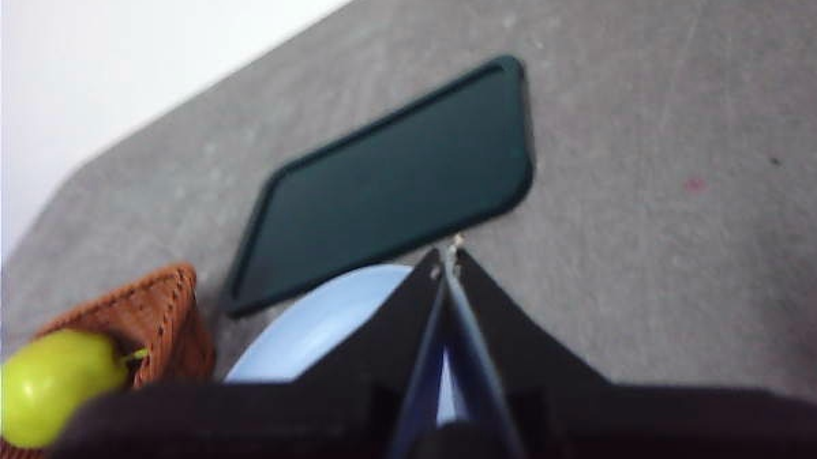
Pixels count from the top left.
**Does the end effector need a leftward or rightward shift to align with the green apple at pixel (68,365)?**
Left.

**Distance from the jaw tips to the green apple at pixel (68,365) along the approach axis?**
Approximately 9.3 inches.

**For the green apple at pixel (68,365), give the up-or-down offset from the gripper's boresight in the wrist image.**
Down: 8.8 inches.

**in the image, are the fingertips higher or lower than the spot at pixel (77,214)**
Lower.

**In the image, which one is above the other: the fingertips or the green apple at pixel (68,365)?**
The fingertips.

